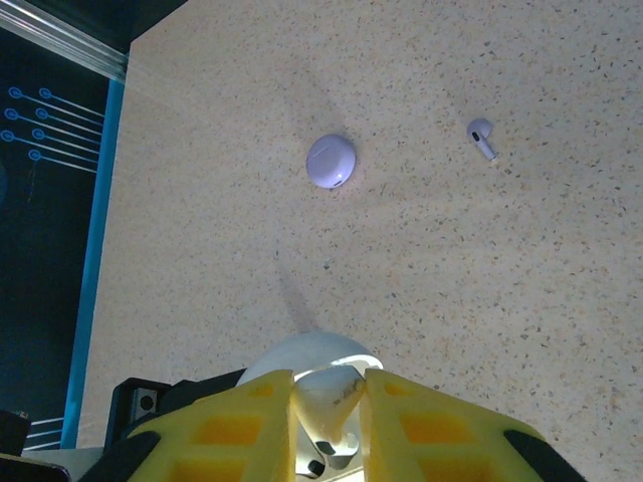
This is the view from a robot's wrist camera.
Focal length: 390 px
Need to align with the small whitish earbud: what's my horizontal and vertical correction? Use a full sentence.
To line the gripper up with the small whitish earbud, it should move 0.110 m to the right and 0.022 m up.
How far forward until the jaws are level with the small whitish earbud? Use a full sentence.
Ignoring sideways offset, the small whitish earbud is ahead of the fingertips along the tool axis by 0.222 m.
